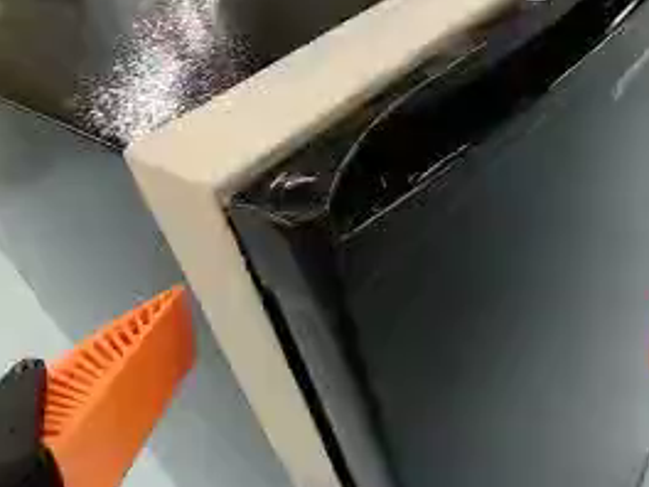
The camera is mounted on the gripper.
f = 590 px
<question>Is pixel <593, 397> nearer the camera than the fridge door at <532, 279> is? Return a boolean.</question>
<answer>False</answer>
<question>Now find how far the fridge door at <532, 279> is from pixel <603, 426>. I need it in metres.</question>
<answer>Around 0.298 metres.</answer>
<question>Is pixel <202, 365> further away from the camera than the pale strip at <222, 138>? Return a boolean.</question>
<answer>True</answer>
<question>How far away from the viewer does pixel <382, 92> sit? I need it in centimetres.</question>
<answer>Around 19.8 centimetres.</answer>
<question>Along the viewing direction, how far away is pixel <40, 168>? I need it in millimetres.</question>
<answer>Around 278 millimetres.</answer>
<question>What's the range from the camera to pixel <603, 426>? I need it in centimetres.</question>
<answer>Around 49.3 centimetres.</answer>
